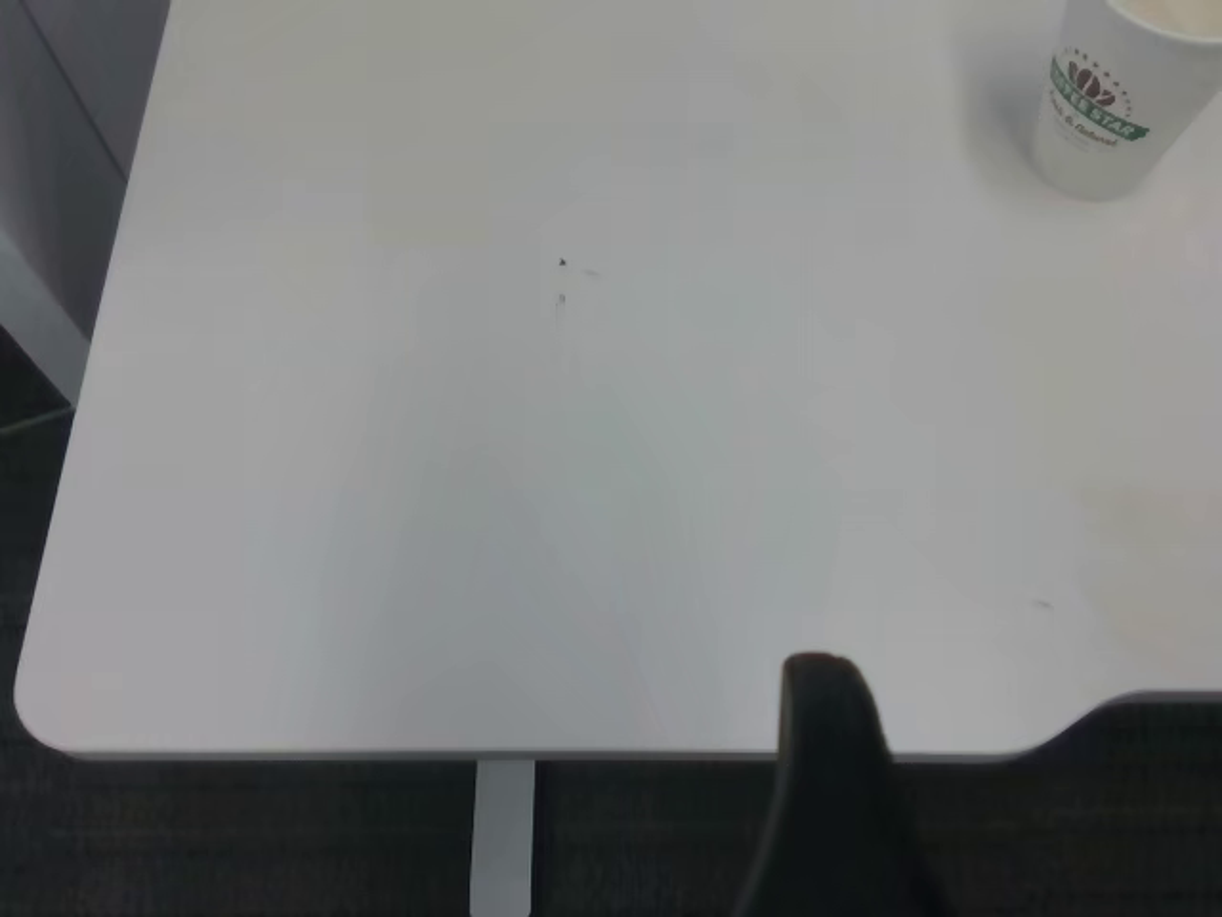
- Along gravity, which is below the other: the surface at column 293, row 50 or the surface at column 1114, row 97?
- The surface at column 293, row 50
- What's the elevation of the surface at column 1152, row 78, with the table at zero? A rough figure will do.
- 8 cm
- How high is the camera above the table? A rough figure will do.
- 47 cm
